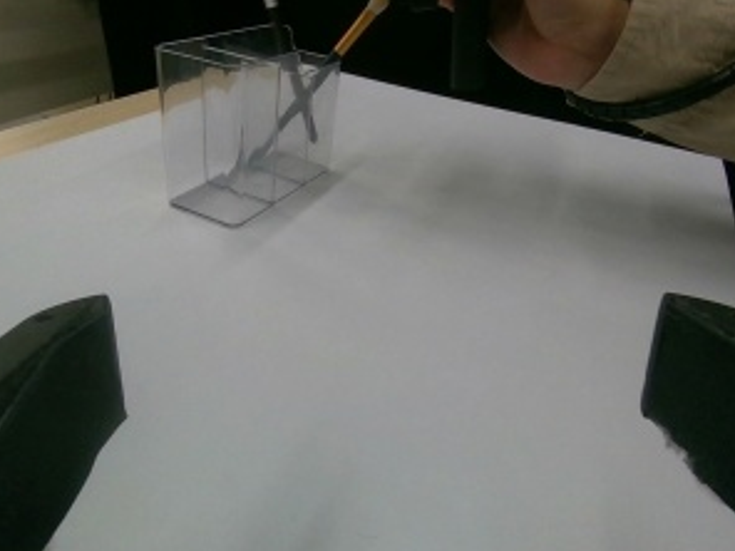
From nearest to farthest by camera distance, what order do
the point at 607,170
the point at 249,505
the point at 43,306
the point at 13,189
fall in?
1. the point at 249,505
2. the point at 43,306
3. the point at 13,189
4. the point at 607,170

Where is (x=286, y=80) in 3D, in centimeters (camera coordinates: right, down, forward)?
(-5.0, -12.1, 33.1)

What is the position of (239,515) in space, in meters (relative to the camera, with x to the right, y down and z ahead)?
(-0.044, 0.083, 0.182)

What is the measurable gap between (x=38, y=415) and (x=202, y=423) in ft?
0.518

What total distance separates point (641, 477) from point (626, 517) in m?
0.023

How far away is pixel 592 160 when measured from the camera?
537 mm

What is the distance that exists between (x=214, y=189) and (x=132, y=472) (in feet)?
0.639

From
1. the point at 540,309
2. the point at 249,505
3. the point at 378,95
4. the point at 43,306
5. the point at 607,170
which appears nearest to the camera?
the point at 249,505

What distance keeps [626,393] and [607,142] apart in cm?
40.0

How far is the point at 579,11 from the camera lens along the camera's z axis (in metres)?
0.344

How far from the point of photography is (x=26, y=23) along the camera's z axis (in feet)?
4.571

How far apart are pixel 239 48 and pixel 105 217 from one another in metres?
0.147

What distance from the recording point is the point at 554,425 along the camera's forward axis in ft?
0.786

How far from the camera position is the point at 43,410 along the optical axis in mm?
63

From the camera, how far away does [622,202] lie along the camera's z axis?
0.458 meters

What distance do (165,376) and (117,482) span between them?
5.4 cm

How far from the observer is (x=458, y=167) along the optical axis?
1.558 ft

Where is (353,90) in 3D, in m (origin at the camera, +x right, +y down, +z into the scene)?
(-0.017, -0.218, 0.636)

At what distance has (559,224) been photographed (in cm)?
40.7

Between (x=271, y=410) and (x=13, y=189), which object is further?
(x=13, y=189)

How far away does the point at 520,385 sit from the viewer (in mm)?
258

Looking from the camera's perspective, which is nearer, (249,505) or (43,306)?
(249,505)

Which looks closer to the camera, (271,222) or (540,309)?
(540,309)
